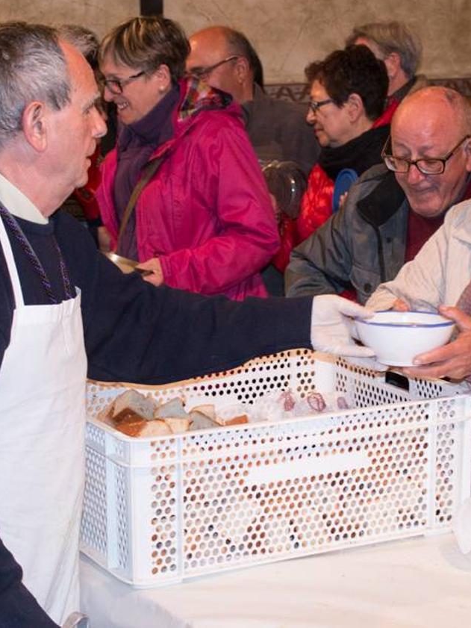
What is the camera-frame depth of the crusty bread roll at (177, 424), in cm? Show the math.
Opposite edges: (164, 423), (190, 422)
Physical size across the view ~ 4.4 cm
Apparent size = sqrt((190 - 164)**2 + (423 - 422)**2) = 26 px
Focal length ~ 1180 px
Depth = focal length * physical size / apparent size = 1180 * 4.4 / 26 = 199.7 cm
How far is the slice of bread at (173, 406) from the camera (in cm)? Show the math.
Opposite edges: (155, 413), (187, 412)
Physical size across the view ~ 6.0 cm
Apparent size = sqrt((187 - 155)**2 + (413 - 412)**2) = 32 px
Depth = focal length * physical size / apparent size = 1180 * 6.0 / 32 = 221.2 cm
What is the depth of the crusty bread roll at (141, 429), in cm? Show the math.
Opposite edges: (118, 431), (170, 426)
Physical size across the view ~ 8.6 cm
Apparent size = sqrt((170 - 118)**2 + (431 - 426)**2) = 52 px
Depth = focal length * physical size / apparent size = 1180 * 8.6 / 52 = 195.2 cm
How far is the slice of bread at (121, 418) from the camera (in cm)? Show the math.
Opposite edges: (102, 416), (145, 420)
Physical size across the view ~ 7.6 cm
Apparent size = sqrt((145 - 102)**2 + (420 - 416)**2) = 43 px
Depth = focal length * physical size / apparent size = 1180 * 7.6 / 43 = 208.6 cm
